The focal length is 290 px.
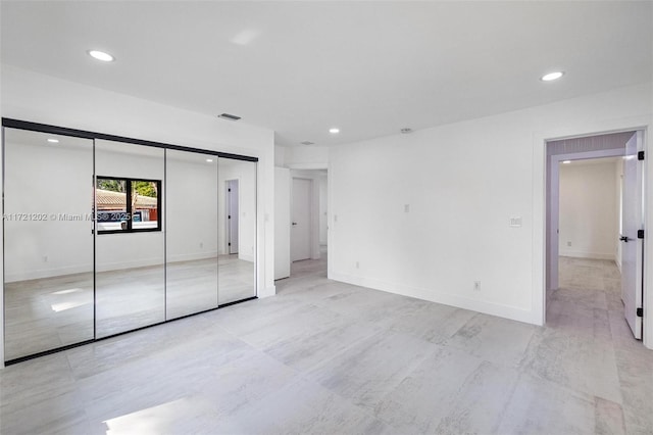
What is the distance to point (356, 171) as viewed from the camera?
531cm

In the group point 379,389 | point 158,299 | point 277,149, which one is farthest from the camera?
point 277,149

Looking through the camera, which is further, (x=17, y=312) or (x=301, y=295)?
(x=301, y=295)

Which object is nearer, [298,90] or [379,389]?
[379,389]

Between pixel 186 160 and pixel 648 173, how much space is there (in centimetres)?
516

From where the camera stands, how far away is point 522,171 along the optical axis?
356 cm

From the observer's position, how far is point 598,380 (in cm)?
233

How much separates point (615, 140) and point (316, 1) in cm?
534

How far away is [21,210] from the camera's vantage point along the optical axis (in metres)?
2.74

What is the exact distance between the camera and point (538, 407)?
2.02 meters

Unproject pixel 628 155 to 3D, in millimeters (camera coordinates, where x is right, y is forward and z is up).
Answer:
(3640, 3482, 745)

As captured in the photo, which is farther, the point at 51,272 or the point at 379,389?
the point at 51,272

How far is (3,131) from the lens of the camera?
2531 mm

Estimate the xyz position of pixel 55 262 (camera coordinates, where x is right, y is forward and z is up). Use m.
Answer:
(-2.89, 3.08, -0.48)

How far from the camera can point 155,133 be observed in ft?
11.1

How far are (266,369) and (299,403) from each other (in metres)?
0.55

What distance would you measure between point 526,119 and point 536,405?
3082mm

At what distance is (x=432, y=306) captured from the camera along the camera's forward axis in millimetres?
4113

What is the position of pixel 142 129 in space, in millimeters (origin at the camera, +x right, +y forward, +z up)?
(-2087, 3270, 1000)

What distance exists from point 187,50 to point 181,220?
7.43 feet

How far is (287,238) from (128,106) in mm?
3461

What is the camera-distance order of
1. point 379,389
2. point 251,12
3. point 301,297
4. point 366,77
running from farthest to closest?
point 301,297 → point 366,77 → point 379,389 → point 251,12

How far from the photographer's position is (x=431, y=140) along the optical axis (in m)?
4.36
